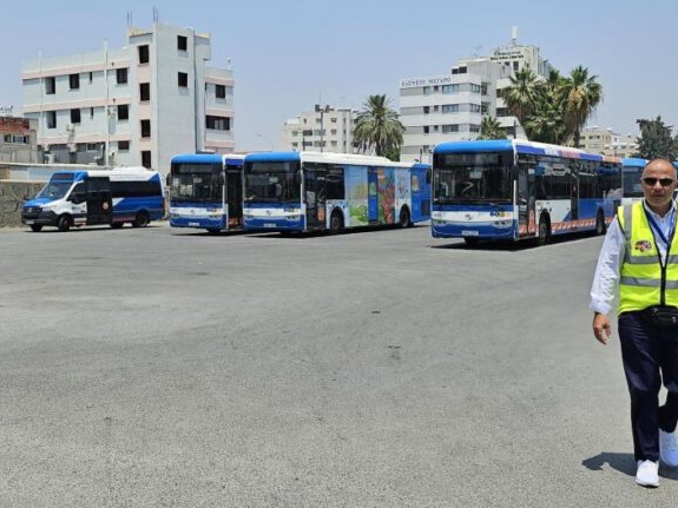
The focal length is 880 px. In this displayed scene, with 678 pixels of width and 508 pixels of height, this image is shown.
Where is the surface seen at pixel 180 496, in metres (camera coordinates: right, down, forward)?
(-0.82, 1.26, 4.58)

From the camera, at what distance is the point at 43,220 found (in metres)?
34.2

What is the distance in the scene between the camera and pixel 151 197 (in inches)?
1524

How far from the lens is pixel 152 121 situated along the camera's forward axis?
229 ft

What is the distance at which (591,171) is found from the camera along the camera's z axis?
29230 mm

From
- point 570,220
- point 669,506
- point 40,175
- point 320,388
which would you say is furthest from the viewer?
point 40,175

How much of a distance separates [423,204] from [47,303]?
26744 millimetres

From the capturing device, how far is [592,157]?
97.1 feet

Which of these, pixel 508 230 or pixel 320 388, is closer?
pixel 320 388

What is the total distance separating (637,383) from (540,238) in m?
21.2

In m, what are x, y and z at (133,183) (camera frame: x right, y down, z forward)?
(-8.75, -3.02, 37.68)

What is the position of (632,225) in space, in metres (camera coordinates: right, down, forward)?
(1.64, -0.16, 4.90)

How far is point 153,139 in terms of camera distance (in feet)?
229

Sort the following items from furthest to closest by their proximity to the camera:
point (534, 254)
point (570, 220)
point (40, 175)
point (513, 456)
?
point (40, 175) > point (570, 220) > point (534, 254) > point (513, 456)

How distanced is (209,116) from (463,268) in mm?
58455

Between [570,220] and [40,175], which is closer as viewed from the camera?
[570,220]

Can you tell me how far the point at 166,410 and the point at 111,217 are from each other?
31.5 m

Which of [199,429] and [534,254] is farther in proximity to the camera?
[534,254]

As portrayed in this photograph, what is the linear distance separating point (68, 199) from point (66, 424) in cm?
3048

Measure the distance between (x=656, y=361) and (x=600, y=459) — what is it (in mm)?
808

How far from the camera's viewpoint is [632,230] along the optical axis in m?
4.90

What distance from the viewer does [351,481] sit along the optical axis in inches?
190

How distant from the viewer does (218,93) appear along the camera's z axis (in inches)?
2937
